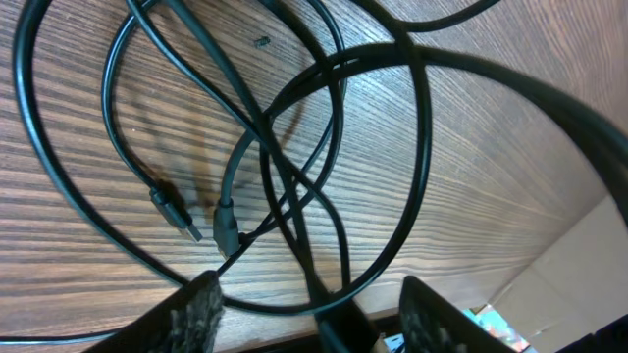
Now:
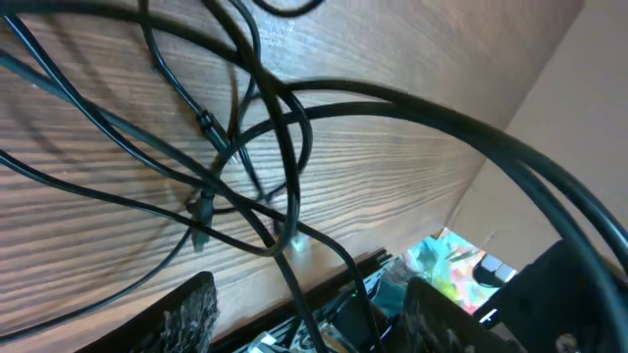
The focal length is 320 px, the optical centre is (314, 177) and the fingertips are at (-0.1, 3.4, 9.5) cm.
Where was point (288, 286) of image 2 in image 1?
[314, 320]
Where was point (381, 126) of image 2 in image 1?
[461, 174]
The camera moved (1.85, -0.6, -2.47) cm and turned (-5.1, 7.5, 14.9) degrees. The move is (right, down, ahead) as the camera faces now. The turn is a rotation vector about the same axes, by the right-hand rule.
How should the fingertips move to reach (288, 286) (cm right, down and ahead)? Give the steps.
Match in image 1: (314, 320)
Lens distortion: small
Without the rotation = (314, 320) rotated by (5.1, -7.5, -14.9) degrees = (305, 288)
Disparity in x = 305 - 288 = 17 px
Pixels from centre = 305 - 314 = -9 px
Depth = (focal length × move right - pixels from centre × move ahead) / disparity = (320 × 1.85 - (-9) × (-2.47)) / 17 = (592 - 22.23) / 17 = 569.77 / 17 = 33.5 cm
Right of the camera = (x - centre x) × depth / focal length = (288 - 314) × 33.5 / 320 = -2.7 cm
Down from the camera = (y - centre y) × depth / focal length = (286 - 177) × 33.5 / 320 = 11.4 cm
Offset = (right, down, depth) - fingertips = (-2.7, 11.4, 33.5) - (-0.1, 3.4, 9.5) = (-2.6, 8.0, 24.0) cm
Would closing now pinch that exact spot? no
